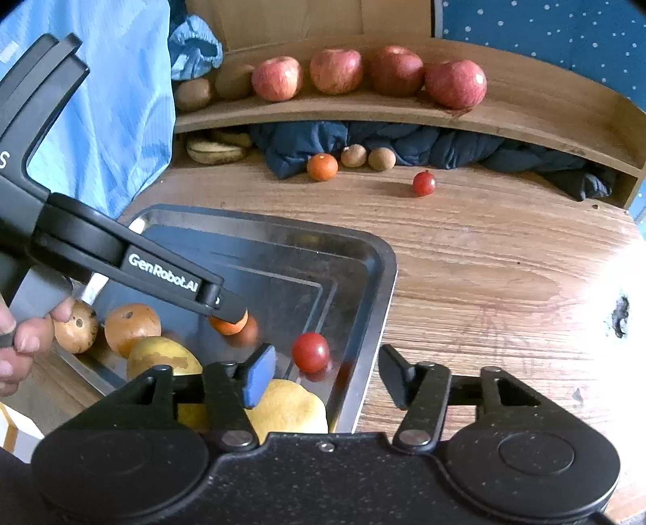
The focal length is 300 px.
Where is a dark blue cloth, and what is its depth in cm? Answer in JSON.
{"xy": [288, 144], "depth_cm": 32.2}
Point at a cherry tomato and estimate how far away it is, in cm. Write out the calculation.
Location: (310, 350)
Edges: (310, 332), (310, 373)
Size in the image = 373 - 332 = 41 px
True size ~ 2.6 cm
Depth = focal length * true size / size in the image = 300 * 2.6 / 41 = 19.0 cm
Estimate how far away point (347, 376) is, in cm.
18.6
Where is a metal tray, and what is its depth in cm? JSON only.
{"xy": [303, 276], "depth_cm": 24.2}
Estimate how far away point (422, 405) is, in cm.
6.9
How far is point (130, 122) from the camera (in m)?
0.291
